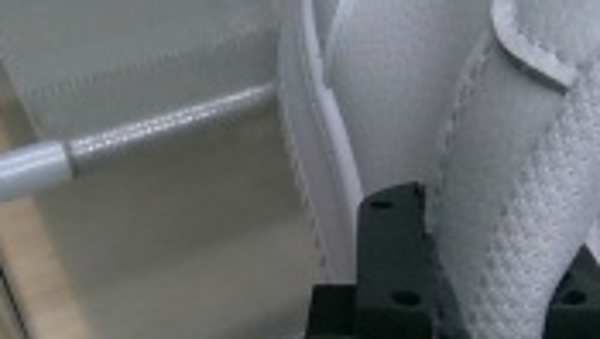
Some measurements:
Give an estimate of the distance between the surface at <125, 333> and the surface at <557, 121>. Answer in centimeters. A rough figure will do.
31 cm
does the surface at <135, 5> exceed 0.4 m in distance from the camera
no
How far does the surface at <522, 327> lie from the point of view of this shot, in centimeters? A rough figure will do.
8 cm
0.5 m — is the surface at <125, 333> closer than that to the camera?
yes
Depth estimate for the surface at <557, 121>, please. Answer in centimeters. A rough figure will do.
8 cm
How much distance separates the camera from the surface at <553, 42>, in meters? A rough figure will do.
0.09 m
